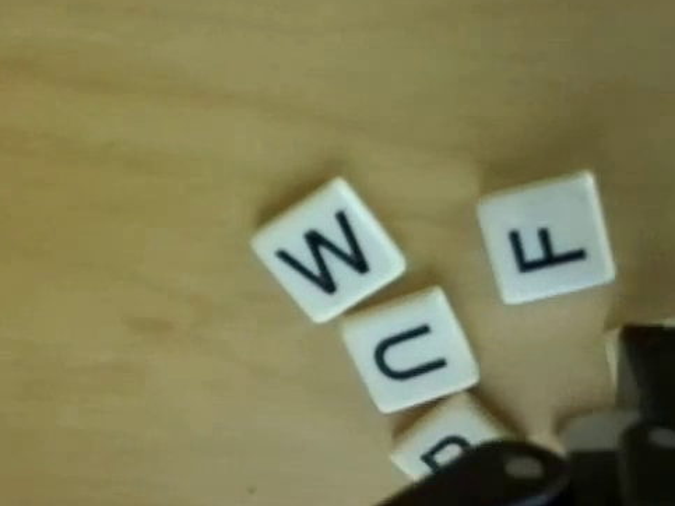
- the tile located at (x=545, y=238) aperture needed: 2 centimetres
